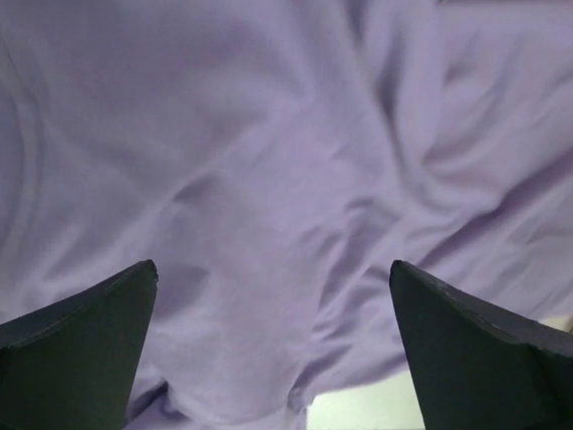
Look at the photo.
Which one's further back, pixel [544, 91] or pixel [169, 308]? pixel [544, 91]
Estimate the true distance between pixel [420, 146] and pixel [408, 216]. Give it in inches. 2.0 inches
Could you figure out which of pixel [210, 115] and pixel [216, 233] is farther away? pixel [216, 233]
Which of these two is further from the camera: pixel [26, 108], pixel [408, 216]? pixel [408, 216]
